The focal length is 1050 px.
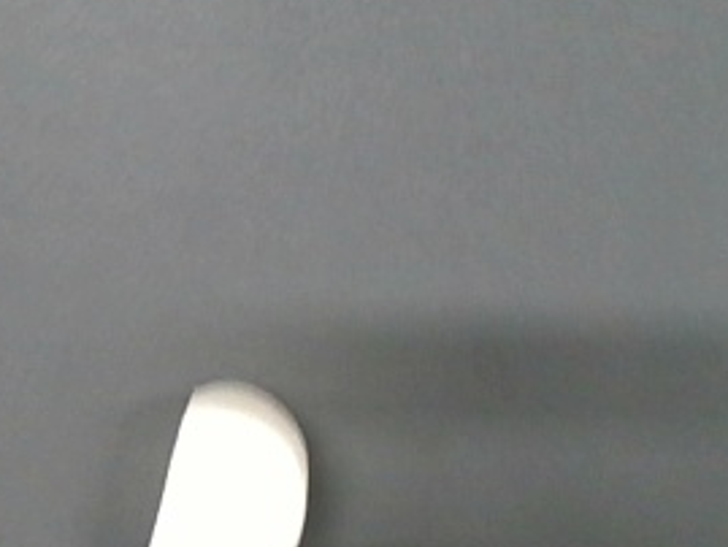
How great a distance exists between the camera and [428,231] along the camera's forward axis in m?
0.32

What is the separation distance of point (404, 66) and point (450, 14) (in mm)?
19

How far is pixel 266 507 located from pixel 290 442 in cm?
2.3

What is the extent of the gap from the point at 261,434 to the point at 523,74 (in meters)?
0.13

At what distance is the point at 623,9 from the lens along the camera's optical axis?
31.1cm

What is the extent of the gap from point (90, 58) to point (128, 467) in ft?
0.41

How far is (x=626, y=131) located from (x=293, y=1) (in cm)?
10.2

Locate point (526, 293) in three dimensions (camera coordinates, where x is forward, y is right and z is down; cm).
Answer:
(32.0, 4.8, 0.7)

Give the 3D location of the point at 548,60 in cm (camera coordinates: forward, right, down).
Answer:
(31.2, 5.1, -5.9)

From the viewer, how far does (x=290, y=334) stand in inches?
12.54

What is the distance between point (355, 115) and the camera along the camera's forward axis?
0.31m

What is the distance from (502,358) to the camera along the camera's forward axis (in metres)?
0.32

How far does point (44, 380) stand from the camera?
31.7cm

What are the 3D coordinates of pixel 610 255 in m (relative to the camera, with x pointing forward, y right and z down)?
(0.320, 0.072, -0.004)

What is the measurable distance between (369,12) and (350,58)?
0.044ft

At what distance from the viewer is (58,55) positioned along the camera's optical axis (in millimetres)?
305

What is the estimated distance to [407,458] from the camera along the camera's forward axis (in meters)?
0.33

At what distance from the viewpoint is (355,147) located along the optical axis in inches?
12.30
